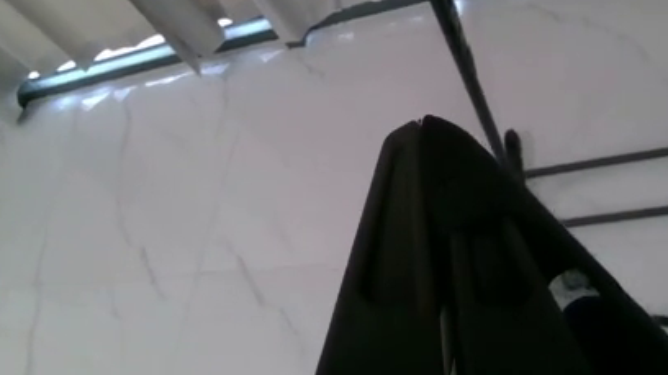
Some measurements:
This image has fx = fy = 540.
- How far into the scene is the surface at [608, 46], counting from the camera? (Unit: metres)
- Approximately 1.32 meters.
- What's the spatial distance between the surface at [665, 295] and the surface at [74, 308]? (Unit: metres)
- Approximately 1.60 meters.
- Say whether the surface at [71, 58] is located less than 3.9 meters from the camera that shot this.
- Yes.
